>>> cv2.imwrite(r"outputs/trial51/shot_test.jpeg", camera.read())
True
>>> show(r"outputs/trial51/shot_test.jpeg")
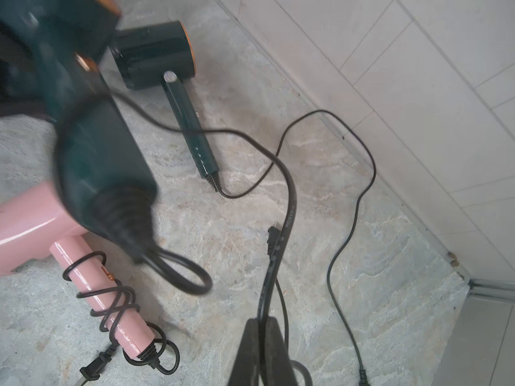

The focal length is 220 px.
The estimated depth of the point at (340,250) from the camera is 412 mm.
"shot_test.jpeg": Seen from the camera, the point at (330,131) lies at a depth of 478 mm.
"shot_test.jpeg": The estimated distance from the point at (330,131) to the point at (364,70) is 121 mm.
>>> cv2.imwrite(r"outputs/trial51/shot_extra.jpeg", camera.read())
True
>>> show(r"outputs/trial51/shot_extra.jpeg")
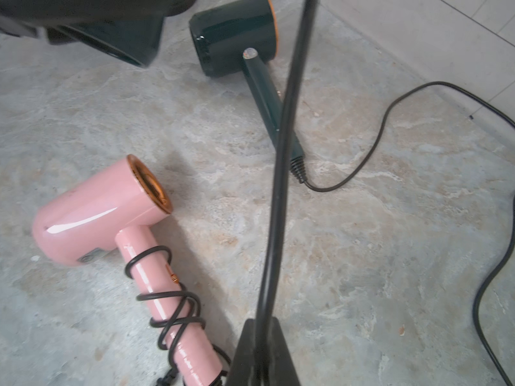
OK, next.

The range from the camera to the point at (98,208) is 218 mm.
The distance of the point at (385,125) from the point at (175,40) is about 373 mm.
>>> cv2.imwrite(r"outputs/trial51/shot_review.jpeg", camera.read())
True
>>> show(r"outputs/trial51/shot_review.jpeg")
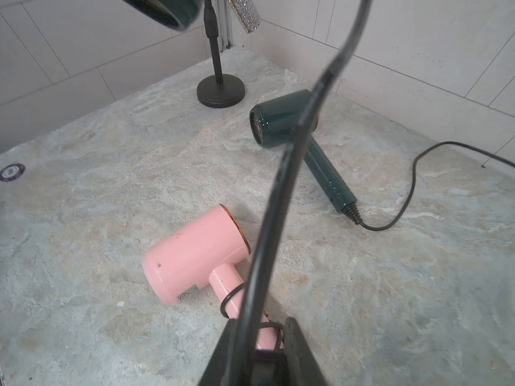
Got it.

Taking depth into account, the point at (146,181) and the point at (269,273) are 384 mm apart.
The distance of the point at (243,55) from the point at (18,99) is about 550 mm.
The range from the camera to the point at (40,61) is 485 mm.
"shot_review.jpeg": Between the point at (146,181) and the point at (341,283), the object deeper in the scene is the point at (146,181).
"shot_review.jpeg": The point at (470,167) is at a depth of 395 mm.
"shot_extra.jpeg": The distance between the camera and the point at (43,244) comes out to 207 mm.
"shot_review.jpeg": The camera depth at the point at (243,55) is 674 mm.
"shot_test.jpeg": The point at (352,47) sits 374 mm from the camera.
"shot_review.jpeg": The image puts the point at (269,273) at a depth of 76 mm.
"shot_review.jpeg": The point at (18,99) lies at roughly 489 mm from the camera.
